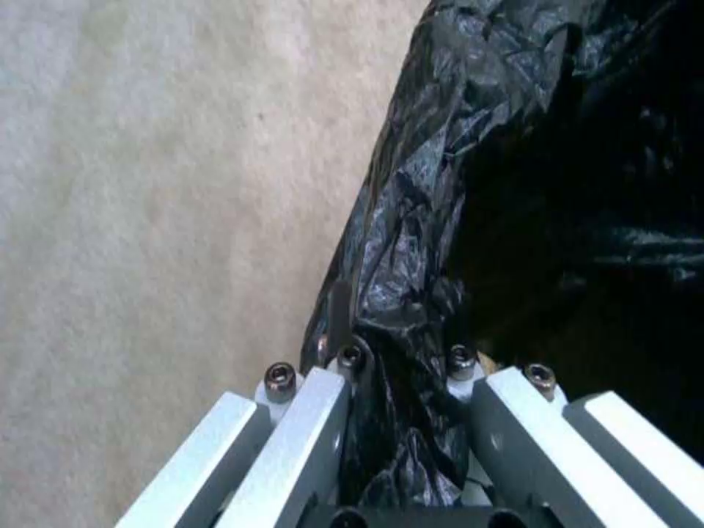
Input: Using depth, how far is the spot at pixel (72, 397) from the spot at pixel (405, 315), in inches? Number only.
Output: 14.3
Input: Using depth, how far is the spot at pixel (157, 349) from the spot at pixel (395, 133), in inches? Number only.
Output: 12.9
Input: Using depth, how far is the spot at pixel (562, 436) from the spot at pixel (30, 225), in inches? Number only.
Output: 18.5
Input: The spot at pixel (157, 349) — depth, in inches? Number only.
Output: 14.0
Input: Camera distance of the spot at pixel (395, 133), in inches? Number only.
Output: 4.8
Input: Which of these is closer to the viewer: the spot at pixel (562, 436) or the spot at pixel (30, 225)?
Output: spot at pixel (562, 436)
